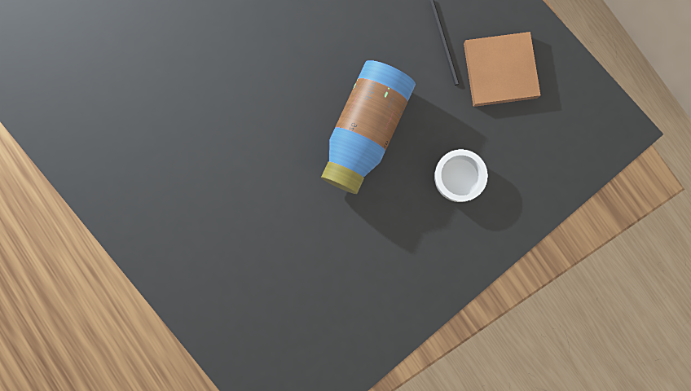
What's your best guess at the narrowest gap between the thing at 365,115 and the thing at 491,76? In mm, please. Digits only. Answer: 47
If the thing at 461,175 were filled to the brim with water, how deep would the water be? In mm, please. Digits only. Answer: 14
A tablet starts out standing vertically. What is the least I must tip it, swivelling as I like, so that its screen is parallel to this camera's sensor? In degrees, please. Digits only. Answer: 84
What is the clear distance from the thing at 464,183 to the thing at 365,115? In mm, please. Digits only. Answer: 41
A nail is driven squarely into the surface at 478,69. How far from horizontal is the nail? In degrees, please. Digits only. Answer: 90
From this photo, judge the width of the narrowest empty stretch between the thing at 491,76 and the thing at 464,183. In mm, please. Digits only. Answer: 39
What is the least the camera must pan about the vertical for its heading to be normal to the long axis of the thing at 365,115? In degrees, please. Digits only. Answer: 66
